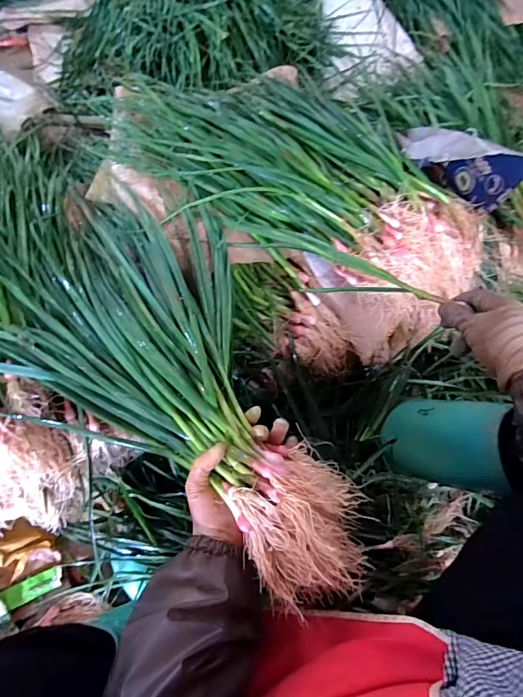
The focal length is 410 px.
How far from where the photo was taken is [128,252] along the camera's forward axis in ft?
2.26

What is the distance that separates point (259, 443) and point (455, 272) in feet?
1.27

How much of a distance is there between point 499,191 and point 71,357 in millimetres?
669

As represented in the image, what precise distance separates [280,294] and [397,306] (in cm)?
18.1

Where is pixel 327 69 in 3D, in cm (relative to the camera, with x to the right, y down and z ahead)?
(19.3, -81.7, 120.1)

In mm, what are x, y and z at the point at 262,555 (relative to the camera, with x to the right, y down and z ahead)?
(1, 186, 369)

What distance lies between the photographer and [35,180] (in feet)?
2.27

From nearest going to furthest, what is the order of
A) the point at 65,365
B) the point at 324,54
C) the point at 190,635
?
the point at 190,635
the point at 65,365
the point at 324,54

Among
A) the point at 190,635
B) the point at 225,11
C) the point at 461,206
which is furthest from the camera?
the point at 225,11

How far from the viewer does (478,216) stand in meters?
0.67

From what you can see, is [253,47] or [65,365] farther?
[253,47]

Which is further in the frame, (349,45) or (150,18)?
(349,45)

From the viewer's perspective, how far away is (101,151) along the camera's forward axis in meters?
0.78

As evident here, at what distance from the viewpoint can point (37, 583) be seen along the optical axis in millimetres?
643

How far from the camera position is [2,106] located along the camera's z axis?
0.84m

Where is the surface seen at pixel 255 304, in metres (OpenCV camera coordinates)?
(-0.009, -0.067, 0.626)

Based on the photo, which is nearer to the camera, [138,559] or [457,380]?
[138,559]

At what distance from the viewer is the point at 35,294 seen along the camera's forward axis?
1.981 feet

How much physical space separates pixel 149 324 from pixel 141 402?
0.11 m

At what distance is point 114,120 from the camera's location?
0.81 meters

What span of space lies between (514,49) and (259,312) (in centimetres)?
136.2

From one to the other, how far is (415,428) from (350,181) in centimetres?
40.5

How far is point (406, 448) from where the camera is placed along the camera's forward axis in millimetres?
621
